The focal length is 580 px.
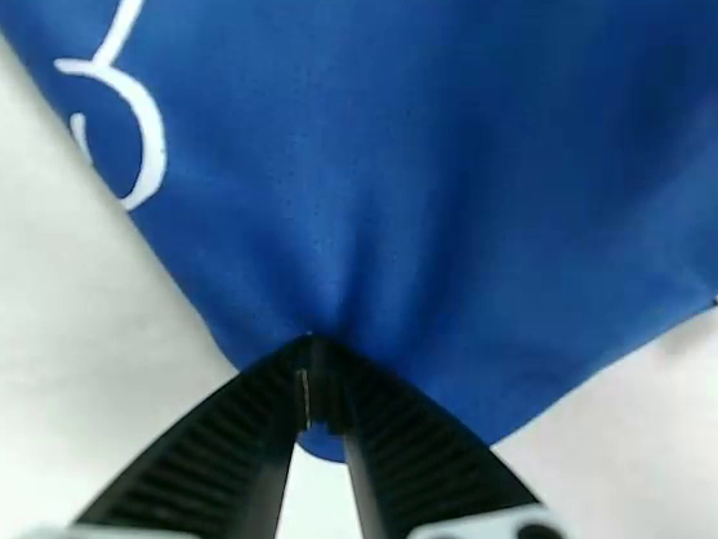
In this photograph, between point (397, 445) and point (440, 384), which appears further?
point (440, 384)

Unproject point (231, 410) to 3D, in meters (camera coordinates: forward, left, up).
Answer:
(0.103, 0.023, -0.025)

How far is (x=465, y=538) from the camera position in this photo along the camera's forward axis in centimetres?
7.6

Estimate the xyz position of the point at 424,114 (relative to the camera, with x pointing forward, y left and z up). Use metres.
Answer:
(0.117, -0.013, 0.031)

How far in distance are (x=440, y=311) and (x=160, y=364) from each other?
0.068 m

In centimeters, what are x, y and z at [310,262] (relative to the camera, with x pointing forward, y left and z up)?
(12.8, 1.1, 0.2)

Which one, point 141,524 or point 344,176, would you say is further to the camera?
point 344,176

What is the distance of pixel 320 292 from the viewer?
0.426 feet

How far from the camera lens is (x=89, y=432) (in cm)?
14.5

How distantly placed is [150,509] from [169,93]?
7.6 cm

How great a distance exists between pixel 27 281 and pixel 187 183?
0.150 ft

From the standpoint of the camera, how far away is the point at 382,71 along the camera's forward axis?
114 mm

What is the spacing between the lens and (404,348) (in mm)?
133

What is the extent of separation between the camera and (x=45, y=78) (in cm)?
11.4

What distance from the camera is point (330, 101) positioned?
11.6cm

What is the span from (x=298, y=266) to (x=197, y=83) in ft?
0.139

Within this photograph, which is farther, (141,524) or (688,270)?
(688,270)

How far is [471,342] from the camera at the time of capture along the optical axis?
0.131 m

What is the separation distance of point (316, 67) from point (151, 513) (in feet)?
0.270

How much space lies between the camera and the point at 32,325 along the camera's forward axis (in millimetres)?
135
